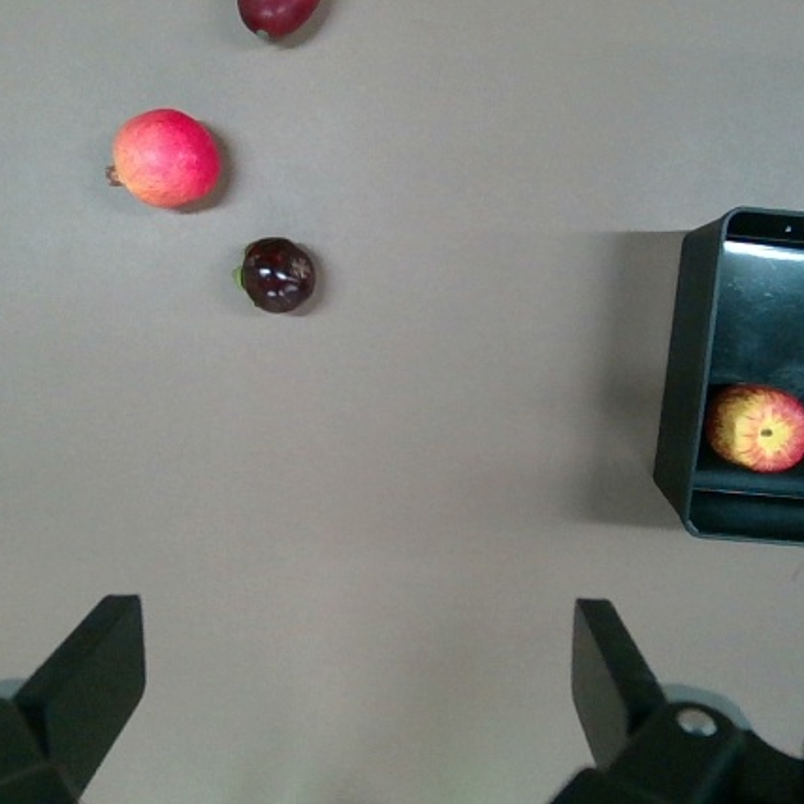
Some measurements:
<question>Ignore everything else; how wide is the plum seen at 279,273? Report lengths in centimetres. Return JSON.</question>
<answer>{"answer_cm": 5.9}</answer>
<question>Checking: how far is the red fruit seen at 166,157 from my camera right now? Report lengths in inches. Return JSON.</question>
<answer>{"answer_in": 21.7}</answer>
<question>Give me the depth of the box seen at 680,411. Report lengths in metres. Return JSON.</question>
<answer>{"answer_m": 0.563}</answer>
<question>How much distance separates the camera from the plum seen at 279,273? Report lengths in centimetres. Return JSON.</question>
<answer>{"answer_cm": 57.0}</answer>
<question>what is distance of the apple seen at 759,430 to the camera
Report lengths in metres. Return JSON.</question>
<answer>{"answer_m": 0.563}</answer>
